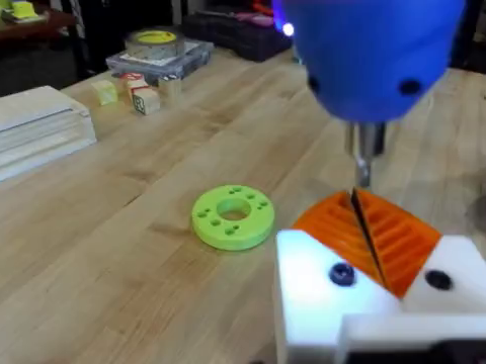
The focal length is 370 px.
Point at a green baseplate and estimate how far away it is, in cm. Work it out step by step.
Position in the image: (232, 213)
Opposite edges: (191, 217), (273, 217)
Apparent size = 273 - 191 = 82 px
True size ≈ 8.6 cm
Depth = focal length · true size / apparent size = 370 · 8.6 / 82 = 38.8 cm
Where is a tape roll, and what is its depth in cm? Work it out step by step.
Position in the image: (154, 44)
Opposite edges: (126, 44), (183, 44)
Apparent size = 183 - 126 = 57 px
True size ≈ 10.7 cm
Depth = focal length · true size / apparent size = 370 · 10.7 / 57 = 69.5 cm
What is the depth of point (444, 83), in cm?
77.8
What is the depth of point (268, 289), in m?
0.340
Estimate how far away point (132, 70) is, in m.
0.684
